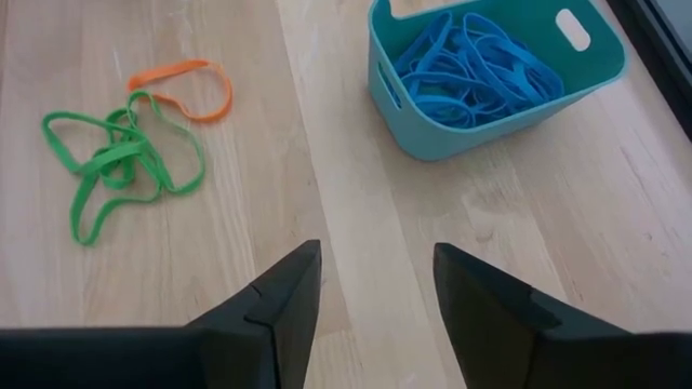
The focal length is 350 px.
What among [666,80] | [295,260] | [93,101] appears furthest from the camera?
[666,80]

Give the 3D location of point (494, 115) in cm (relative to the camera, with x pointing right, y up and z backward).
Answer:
(9.7, 5.3, -23.0)

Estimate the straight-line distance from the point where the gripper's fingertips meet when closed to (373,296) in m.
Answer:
0.108

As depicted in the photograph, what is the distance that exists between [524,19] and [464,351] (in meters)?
0.264

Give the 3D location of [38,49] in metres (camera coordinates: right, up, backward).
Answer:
(-0.212, 0.101, -0.239)

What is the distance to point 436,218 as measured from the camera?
9.06 inches

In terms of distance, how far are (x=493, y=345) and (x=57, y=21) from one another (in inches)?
13.12

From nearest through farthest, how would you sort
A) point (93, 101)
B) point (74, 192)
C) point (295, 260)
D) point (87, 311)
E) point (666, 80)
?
point (295, 260) → point (87, 311) → point (74, 192) → point (93, 101) → point (666, 80)

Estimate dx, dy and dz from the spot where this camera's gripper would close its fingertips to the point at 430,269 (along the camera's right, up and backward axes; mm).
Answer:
(42, -27, -109)

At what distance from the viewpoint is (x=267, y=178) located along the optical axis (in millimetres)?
226

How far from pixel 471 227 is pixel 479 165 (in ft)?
0.152

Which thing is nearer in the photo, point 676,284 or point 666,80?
point 676,284

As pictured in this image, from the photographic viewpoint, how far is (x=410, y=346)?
0.662ft

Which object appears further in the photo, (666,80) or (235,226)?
(666,80)

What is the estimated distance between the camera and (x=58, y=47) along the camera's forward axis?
0.241 m

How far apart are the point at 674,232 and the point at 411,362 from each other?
213mm

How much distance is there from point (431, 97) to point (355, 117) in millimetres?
56

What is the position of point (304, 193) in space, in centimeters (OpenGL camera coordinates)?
(-2.7, 0.2, -22.6)

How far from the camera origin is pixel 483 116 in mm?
228

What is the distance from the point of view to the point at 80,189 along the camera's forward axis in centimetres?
20.8

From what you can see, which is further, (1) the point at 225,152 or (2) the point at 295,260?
(1) the point at 225,152

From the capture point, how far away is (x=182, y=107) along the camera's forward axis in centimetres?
23.2

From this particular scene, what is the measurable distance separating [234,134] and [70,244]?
4.47 inches

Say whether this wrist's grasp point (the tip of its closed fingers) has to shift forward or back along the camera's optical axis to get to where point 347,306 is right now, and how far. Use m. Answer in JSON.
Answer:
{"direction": "forward", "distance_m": 0.096}

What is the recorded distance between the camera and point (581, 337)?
56 mm

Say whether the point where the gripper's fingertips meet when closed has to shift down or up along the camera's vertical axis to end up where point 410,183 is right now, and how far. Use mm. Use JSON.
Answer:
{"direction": "up", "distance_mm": 27}

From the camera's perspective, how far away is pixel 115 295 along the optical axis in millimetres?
193
